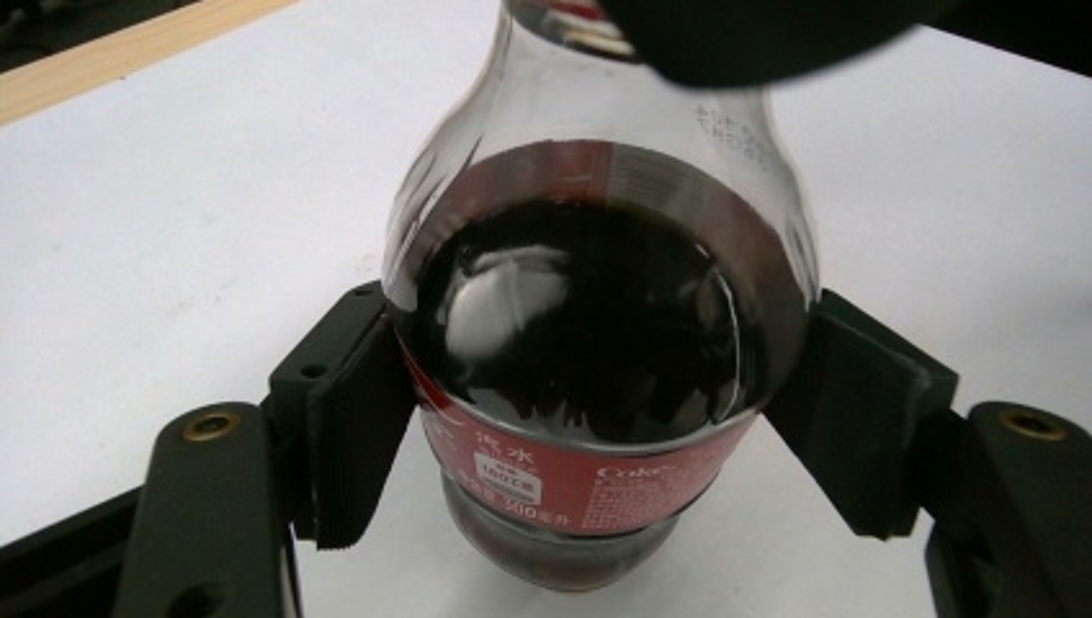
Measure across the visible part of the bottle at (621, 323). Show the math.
Real size ≈ 6.4 cm
Edges: (394, 205), (766, 399)
Size in pixels = √((766 - 394)² + (399 - 205)²) = 420 px
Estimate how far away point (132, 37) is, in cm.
38.5
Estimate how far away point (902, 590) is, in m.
0.173
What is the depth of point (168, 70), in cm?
32.6
